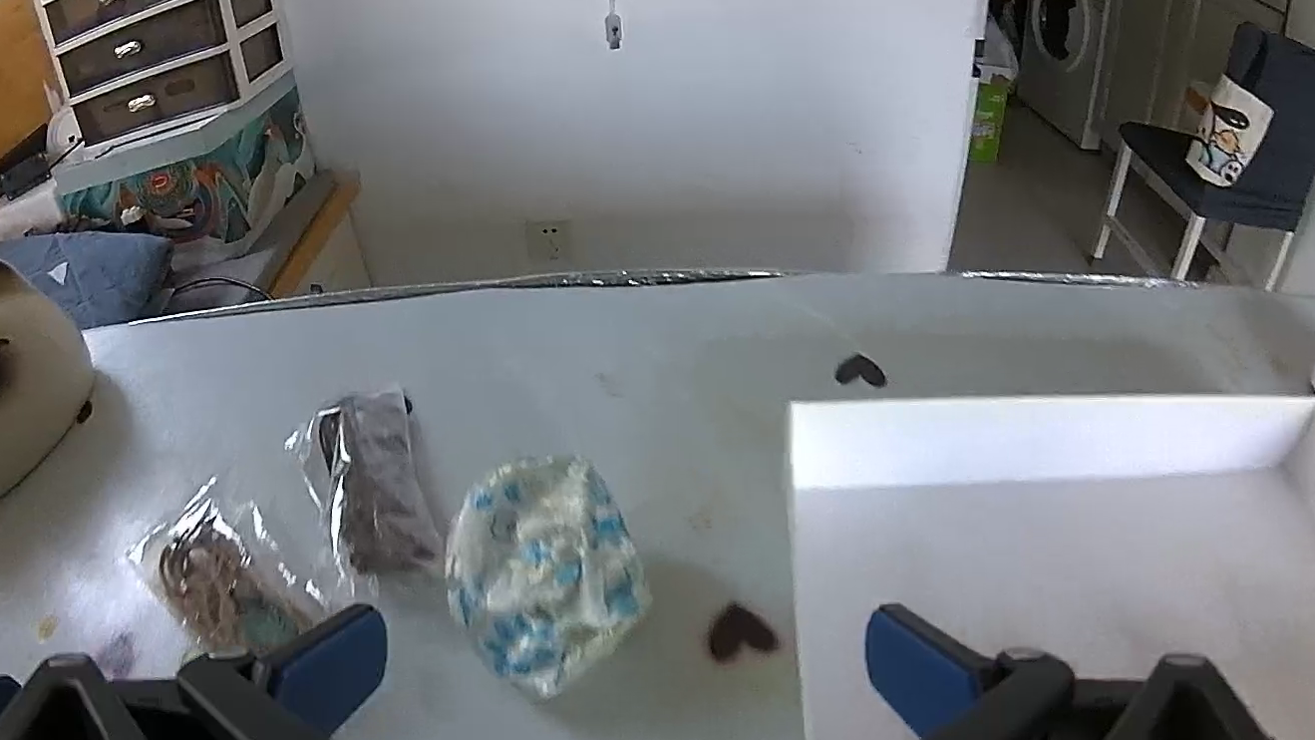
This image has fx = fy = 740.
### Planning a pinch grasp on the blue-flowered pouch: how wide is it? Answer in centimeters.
7.4

